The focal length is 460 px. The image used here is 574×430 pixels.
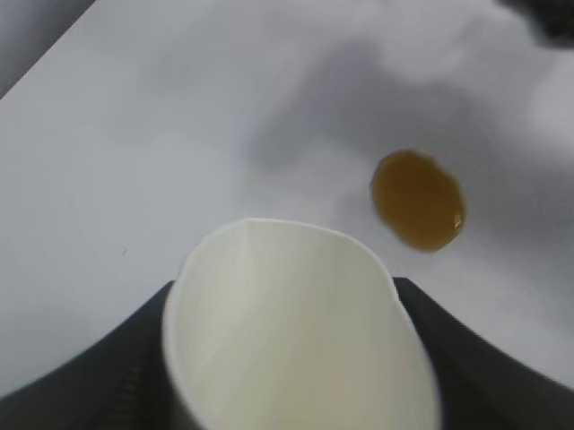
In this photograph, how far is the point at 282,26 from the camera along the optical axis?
0.298 meters

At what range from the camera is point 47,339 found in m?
0.239

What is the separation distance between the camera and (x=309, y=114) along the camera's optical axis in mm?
280

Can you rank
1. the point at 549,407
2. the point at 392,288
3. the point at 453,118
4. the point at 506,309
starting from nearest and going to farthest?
the point at 549,407 → the point at 392,288 → the point at 506,309 → the point at 453,118

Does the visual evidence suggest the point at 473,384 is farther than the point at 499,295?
No

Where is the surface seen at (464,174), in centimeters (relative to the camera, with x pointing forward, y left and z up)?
(26.4, -9.7, 1.6)

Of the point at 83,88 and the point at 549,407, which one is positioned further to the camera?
the point at 83,88

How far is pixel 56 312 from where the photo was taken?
244 millimetres

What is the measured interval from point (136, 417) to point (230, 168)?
19.8cm

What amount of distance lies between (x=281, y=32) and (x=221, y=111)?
0.066 metres

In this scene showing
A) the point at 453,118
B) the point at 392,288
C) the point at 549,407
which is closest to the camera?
the point at 549,407

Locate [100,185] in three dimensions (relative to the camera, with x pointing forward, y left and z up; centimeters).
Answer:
(26.9, 11.1, 1.0)

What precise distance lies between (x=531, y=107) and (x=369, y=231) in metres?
0.124

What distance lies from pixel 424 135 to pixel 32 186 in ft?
0.754

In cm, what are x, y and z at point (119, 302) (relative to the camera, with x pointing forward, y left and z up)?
(24.5, 9.1, -5.2)

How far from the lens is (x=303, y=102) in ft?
0.926

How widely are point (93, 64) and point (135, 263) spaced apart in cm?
13.5

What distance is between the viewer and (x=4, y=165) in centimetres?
27.5

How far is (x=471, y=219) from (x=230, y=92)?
0.160 meters

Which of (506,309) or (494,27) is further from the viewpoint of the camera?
(494,27)

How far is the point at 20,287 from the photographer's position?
9.83 inches

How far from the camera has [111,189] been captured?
0.268m

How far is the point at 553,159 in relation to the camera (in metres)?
0.265
